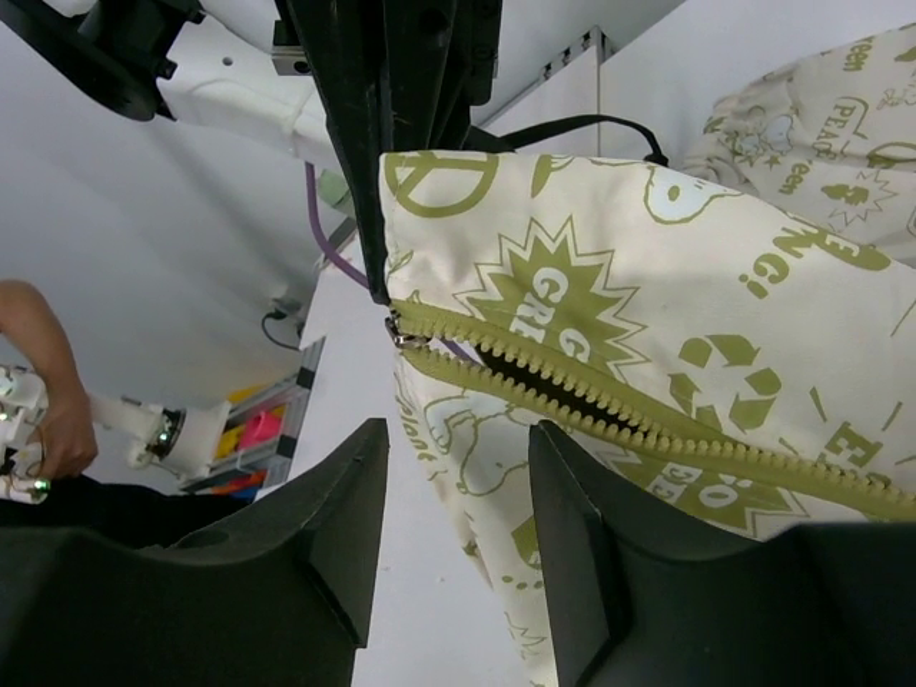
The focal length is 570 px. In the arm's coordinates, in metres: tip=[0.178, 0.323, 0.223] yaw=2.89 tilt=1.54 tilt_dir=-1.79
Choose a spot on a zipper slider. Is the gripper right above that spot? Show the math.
Zipper slider: pixel (395, 332)
Spot straight below the gripper: (803, 593)
Gap right in the image ≈ -0.010 m
Gap up in the image ≈ 0.031 m
Image right, in the arm's axes = (cos(yaw), sin(yaw)) = (cos(2.89), sin(2.89)) = (-0.969, 0.249)
Image up, in the arm's axes = (-sin(yaw), cos(yaw)) = (-0.249, -0.969)
Move = gap right × image right + gap up × image up = -0.010 × (-0.969, 0.249) + 0.031 × (-0.249, -0.969) = (0.002, -0.033) m
Goal = tip + move = (0.178, 0.323) + (0.002, -0.033) = (0.180, 0.290) m
Distance to move = √(0.002² + (-0.033)²) = 0.033 m
Lined up (within 0.02 m)? 0.033 ≥ 0.02, so no
